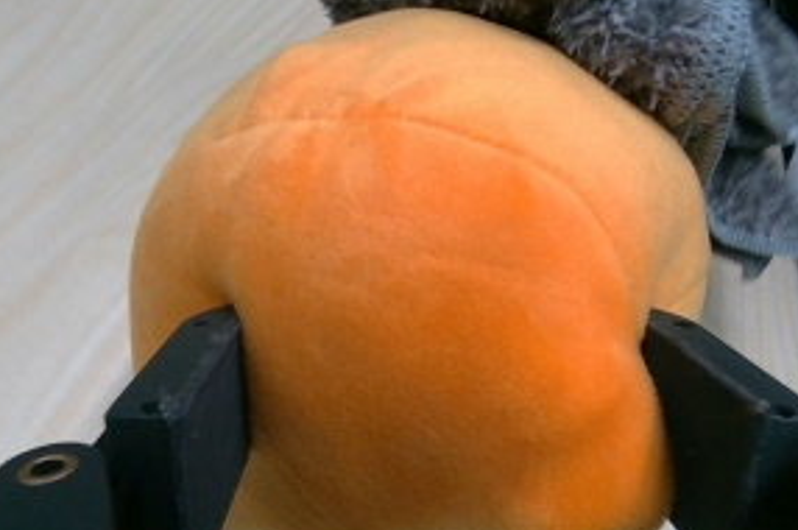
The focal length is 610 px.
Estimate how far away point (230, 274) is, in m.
0.087
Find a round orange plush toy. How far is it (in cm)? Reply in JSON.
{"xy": [431, 207], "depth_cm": 7.6}
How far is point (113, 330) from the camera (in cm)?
19.5
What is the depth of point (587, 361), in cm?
7.3
